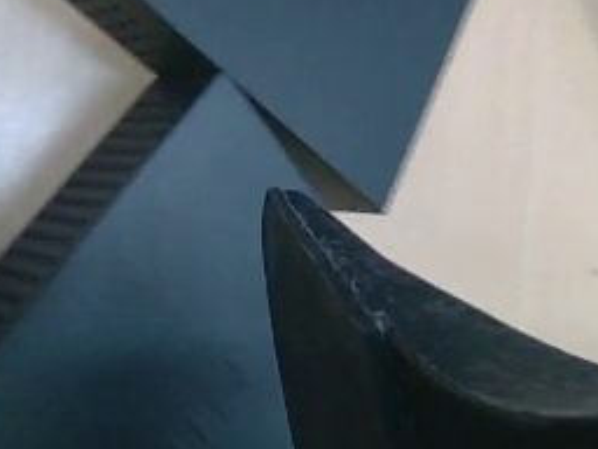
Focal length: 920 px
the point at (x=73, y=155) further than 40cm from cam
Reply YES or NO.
NO.
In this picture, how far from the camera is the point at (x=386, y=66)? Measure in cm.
22.6
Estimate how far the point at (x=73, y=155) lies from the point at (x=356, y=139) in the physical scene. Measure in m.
0.067
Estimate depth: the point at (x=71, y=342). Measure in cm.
17.2
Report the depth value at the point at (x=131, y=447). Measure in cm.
18.3
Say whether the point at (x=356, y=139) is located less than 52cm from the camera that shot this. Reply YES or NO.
YES.
